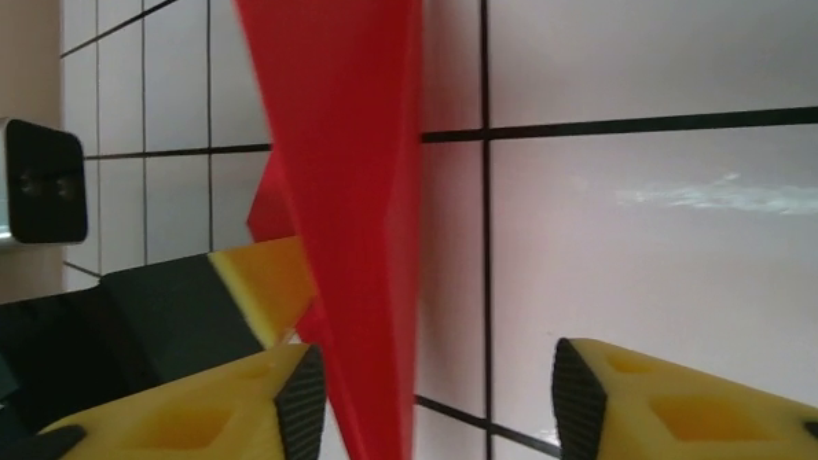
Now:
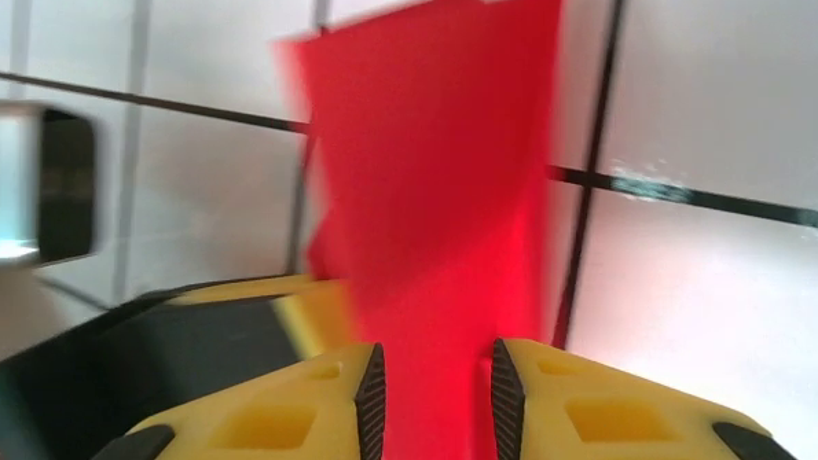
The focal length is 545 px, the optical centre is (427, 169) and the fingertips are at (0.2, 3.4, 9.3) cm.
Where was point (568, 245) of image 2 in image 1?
[479, 195]
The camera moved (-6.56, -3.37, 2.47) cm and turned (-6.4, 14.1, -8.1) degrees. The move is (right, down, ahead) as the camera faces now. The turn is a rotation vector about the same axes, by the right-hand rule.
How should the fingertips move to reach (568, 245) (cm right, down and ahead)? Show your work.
Same point in image 1: (479, 195)
Lens distortion: small
Corrected for the turn = (479, 195) rotated by (6.4, -14.1, 8.1) degrees = (345, 131)
Disparity in x = 345 - 568 = -223 px
Pixels from centre = 345 - 427 = -82 px
Depth = (focal length * move right - pixels from centre * move ahead) / disparity = (545 * (-6.56) - (-82) * 2.47) / (-223) = (-3575.2 - (-202.54)) / (-223) = -3372.66 / (-223) = 15.1 cm
Right of the camera = (x - centre x) * depth / focal length = (568 - 427) * 15.1 / 545 = 3.9 cm
Down from the camera = (y - centre y) * depth / focal length = (245 - 169) * 15.1 / 545 = 2.1 cm
From the fingertips = (right, down, depth) - fingertips = (3.9, 2.1, 15.1) - (0.2, 3.4, 9.3) = (3.7, -1.3, 5.8) cm
Between the fingers? no
